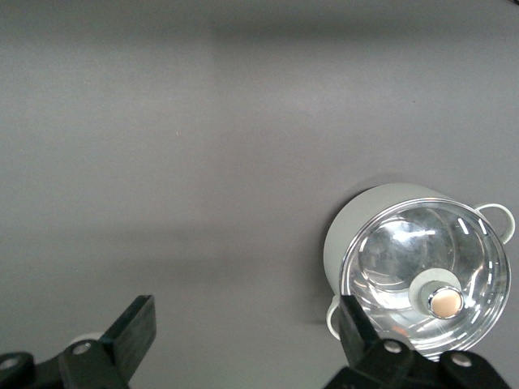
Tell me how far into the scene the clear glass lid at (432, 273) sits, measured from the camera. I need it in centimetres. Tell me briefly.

Around 41.0 cm.

